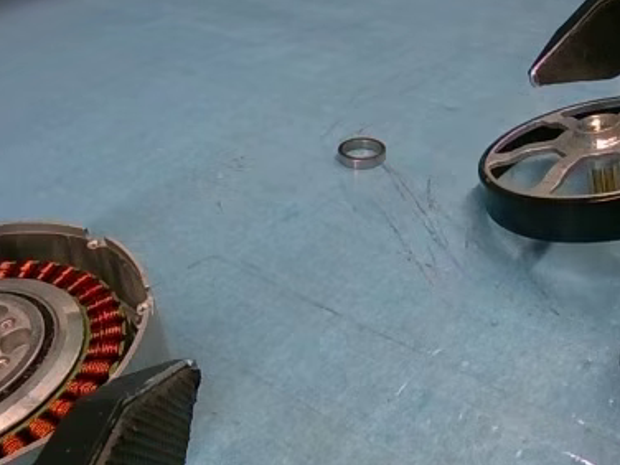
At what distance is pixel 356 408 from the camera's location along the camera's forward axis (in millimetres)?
185

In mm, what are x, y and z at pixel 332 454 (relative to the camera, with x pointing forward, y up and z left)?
(173, -60, -6)

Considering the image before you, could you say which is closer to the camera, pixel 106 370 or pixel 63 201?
pixel 106 370

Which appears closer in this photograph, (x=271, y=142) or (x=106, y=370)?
(x=106, y=370)

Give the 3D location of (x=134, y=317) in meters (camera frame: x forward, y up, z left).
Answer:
(0.179, -0.024, 0.048)

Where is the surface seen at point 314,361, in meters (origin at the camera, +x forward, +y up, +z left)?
(0.201, -0.041, -0.001)

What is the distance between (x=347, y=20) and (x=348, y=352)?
1.051 feet

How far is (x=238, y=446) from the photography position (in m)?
0.176

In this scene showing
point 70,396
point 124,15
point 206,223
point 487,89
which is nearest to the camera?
point 70,396

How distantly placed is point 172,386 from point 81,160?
241 millimetres

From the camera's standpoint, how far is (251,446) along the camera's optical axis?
0.578ft

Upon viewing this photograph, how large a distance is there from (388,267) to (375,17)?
0.939ft

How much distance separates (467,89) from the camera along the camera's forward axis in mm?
361

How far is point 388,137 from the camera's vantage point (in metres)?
0.319

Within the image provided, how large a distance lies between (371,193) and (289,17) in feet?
0.795

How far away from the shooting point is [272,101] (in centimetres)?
35.9

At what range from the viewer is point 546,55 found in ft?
0.677

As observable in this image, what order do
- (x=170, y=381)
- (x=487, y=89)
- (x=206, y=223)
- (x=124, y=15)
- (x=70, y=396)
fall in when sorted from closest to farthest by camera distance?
(x=170, y=381), (x=70, y=396), (x=206, y=223), (x=487, y=89), (x=124, y=15)

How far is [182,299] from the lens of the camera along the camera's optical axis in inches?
8.97

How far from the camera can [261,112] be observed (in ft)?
1.142

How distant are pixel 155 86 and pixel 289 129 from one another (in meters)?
0.098

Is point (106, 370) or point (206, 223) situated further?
point (206, 223)

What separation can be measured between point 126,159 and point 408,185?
0.133 meters
